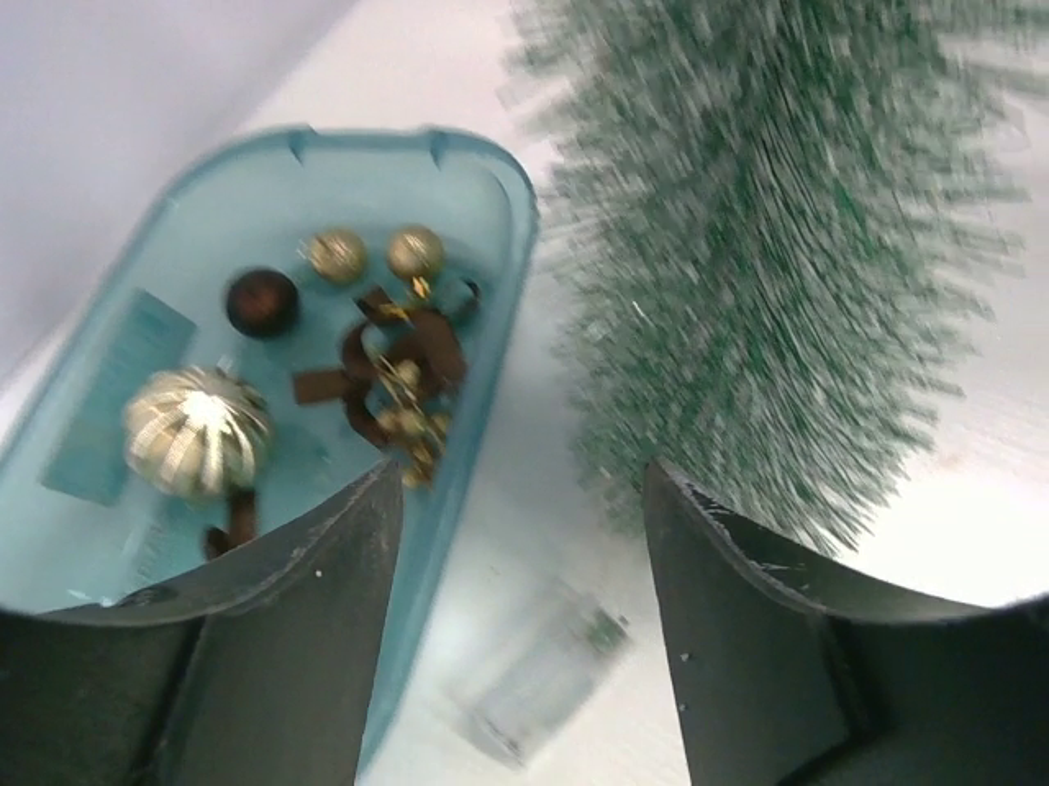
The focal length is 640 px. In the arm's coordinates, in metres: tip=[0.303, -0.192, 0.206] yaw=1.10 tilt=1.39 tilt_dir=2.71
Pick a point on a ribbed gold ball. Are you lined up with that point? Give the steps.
Ribbed gold ball: at (413, 254)
Where the gripper would land if it went straight down: (612, 617)
Offset right in the image: about -0.107 m
Offset up in the image: about 0.222 m
Image right, in the arm's axes = (cos(yaw), sin(yaw)) = (cos(1.10), sin(1.10)) = (0.454, 0.891)
Image up, in the arm's axes = (-sin(yaw), cos(yaw)) = (-0.891, 0.454)
Move = offset right * image right + offset up * image up = -0.107 * (0.454, 0.891) + 0.222 * (-0.891, 0.454) = (-0.246, 0.005) m
Goal = tip + move = (0.303, -0.192) + (-0.246, 0.005) = (0.057, -0.187) m
Length of the move = sqrt((-0.246)^2 + 0.005^2) = 0.246 m
Lined up (within 0.02 m)? 0.246 >= 0.02, so no
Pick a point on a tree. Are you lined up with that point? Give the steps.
Tree: at (774, 171)
Where the gripper would land if it went straight down: (612, 617)
Offset right in the image: about 0.064 m
Offset up in the image: about 0.054 m
Image right, in the arm's axes = (cos(yaw), sin(yaw)) = (cos(1.10), sin(1.10)) = (0.454, 0.891)
Image up, in the arm's axes = (-sin(yaw), cos(yaw)) = (-0.891, 0.454)
Move = offset right * image right + offset up * image up = 0.064 * (0.454, 0.891) + 0.054 * (-0.891, 0.454) = (-0.019, 0.082) m
Goal = tip + move = (0.303, -0.192) + (-0.019, 0.082) = (0.284, -0.110) m
Length of the move = sqrt((-0.019)^2 + 0.082^2) = 0.084 m
Lined up (within 0.02 m)? 0.084 >= 0.02, so no
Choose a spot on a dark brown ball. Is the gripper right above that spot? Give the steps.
Dark brown ball: at (259, 295)
Where the gripper would land if it went straight down: (612, 617)
Offset right in the image: about -0.206 m
Offset up in the image: about 0.198 m
Image right, in the arm's axes = (cos(yaw), sin(yaw)) = (cos(1.10), sin(1.10)) = (0.454, 0.891)
Image up, in the arm's axes = (-sin(yaw), cos(yaw)) = (-0.891, 0.454)
Move = offset right * image right + offset up * image up = -0.206 * (0.454, 0.891) + 0.198 * (-0.891, 0.454) = (-0.270, -0.094) m
Goal = tip + move = (0.303, -0.192) + (-0.270, -0.094) = (0.033, -0.286) m
Length of the move = sqrt((-0.270)^2 + (-0.094)^2) = 0.286 m
Lined up (within 0.02 m)? 0.286 >= 0.02, so no
